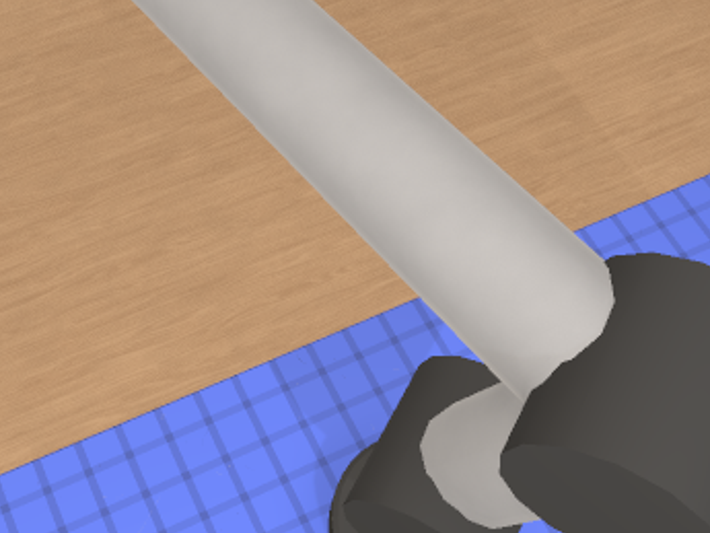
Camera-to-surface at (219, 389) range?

Around 84.5 centimeters.

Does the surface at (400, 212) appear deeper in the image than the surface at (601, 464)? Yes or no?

yes

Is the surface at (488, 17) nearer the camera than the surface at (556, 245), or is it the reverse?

It looks like the surface at (556, 245) is nearer.

